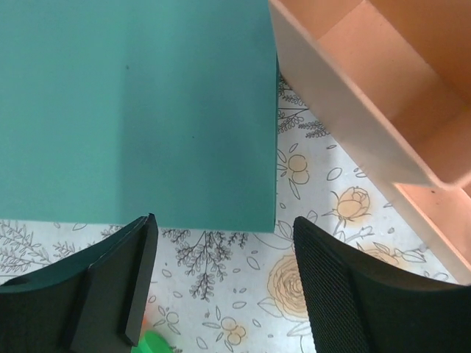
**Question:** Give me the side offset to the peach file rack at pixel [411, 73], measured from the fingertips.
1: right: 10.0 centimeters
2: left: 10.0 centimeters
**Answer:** 1: right: 10.0 centimeters

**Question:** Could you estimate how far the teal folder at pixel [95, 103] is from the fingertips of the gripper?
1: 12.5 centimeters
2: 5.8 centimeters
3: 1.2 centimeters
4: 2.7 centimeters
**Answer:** 1: 12.5 centimeters

